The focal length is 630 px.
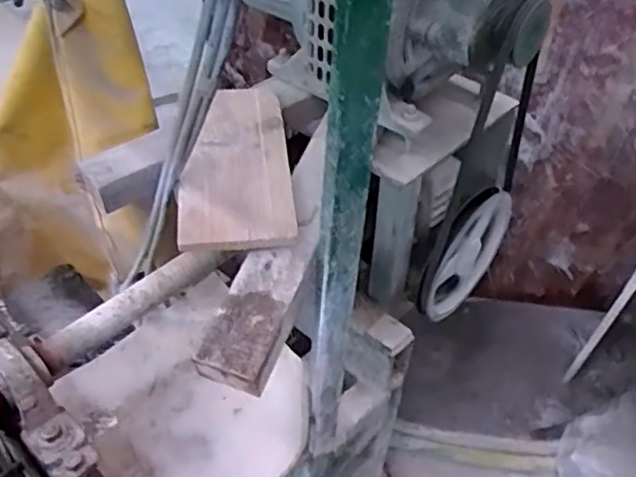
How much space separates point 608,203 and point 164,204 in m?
1.018

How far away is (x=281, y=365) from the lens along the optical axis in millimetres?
894

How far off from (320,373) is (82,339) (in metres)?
0.268

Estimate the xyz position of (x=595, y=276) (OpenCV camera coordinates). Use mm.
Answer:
(650, 90, 1512)

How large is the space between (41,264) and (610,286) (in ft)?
4.150

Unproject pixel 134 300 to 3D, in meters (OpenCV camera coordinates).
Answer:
(-0.217, 0.074, 0.736)

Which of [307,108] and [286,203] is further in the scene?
[307,108]

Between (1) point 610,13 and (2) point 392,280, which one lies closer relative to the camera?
(2) point 392,280

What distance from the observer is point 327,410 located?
2.542 feet

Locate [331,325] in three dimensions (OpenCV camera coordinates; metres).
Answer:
(0.014, 0.091, 0.658)

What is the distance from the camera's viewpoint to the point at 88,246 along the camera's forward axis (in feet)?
3.556

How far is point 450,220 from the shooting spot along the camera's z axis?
847 millimetres

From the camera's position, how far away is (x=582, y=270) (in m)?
1.513

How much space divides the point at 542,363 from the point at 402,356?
717 mm

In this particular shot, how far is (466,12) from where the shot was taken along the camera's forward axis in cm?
67.2

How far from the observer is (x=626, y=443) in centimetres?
122.7

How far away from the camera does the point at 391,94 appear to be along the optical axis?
77.4cm

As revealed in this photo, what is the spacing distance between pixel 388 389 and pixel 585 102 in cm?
63.2

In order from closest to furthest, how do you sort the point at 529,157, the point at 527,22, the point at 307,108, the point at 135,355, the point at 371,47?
1. the point at 371,47
2. the point at 527,22
3. the point at 307,108
4. the point at 135,355
5. the point at 529,157

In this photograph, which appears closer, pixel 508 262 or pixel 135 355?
pixel 135 355

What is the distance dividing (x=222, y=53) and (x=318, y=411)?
0.437 metres

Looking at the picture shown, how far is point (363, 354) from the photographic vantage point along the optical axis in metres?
0.926

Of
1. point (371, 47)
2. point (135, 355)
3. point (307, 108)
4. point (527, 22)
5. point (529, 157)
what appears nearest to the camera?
point (371, 47)
